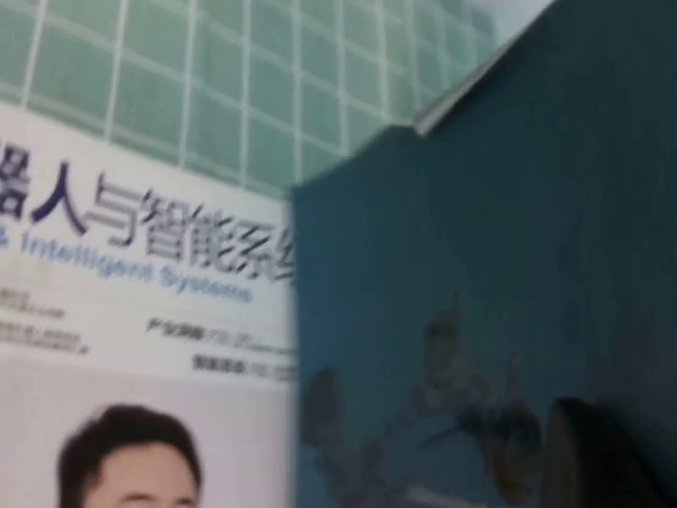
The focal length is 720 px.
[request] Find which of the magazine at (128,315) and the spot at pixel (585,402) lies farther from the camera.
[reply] the magazine at (128,315)
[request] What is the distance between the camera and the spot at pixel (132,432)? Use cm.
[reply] about 22.6 cm
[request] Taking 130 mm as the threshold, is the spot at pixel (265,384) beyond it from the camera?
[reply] yes
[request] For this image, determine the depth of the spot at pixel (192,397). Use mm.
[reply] about 244 mm
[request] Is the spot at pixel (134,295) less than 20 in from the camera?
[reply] yes
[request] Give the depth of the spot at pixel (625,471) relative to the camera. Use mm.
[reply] about 88 mm
